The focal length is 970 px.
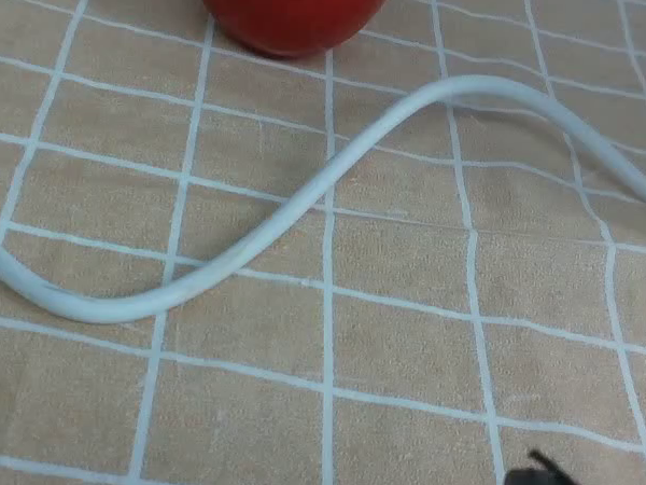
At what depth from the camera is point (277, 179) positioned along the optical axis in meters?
0.318

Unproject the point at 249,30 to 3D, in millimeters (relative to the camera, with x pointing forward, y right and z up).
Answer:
(347, -26, 75)

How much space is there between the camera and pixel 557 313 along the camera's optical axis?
32.0 centimetres

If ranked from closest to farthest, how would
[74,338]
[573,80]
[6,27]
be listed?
[74,338], [6,27], [573,80]

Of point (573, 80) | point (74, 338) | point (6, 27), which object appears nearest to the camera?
point (74, 338)

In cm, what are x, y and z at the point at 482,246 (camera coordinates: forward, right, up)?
(33.1, 5.4, -0.1)

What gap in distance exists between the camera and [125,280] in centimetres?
26.4

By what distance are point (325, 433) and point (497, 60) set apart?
0.751 ft

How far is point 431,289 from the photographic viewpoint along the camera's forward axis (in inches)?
12.09

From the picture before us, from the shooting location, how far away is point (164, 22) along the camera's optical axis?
14.28 inches

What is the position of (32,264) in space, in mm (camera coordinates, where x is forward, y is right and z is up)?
(256, -77, -6)

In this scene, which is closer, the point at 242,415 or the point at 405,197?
the point at 242,415

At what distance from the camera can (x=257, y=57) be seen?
366 mm

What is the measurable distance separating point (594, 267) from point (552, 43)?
0.133 meters

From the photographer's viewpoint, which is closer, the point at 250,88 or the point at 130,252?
the point at 130,252

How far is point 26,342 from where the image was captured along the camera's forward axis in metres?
0.237

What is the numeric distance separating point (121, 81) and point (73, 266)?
9.1 centimetres

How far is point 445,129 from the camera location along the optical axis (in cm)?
37.4

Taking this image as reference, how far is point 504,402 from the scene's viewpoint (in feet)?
0.926

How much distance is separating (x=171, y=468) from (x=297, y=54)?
179 millimetres

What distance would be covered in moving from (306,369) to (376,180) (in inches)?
3.73

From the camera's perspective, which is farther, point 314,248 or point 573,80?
point 573,80

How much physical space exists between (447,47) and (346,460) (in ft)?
0.750
